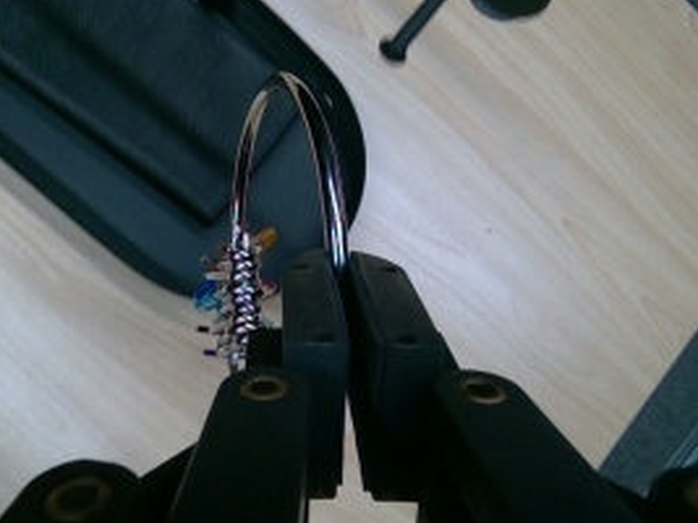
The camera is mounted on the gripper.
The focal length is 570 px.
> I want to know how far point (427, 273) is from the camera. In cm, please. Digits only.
35.8
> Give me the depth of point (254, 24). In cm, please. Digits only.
32.7
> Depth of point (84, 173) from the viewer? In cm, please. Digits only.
30.6
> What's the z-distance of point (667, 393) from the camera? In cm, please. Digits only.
122.5
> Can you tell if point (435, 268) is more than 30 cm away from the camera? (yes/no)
Yes.
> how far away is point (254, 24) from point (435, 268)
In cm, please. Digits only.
18.0
